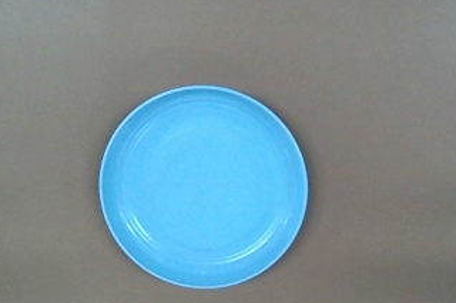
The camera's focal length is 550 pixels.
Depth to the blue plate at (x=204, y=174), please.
537 mm
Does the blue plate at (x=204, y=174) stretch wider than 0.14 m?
yes
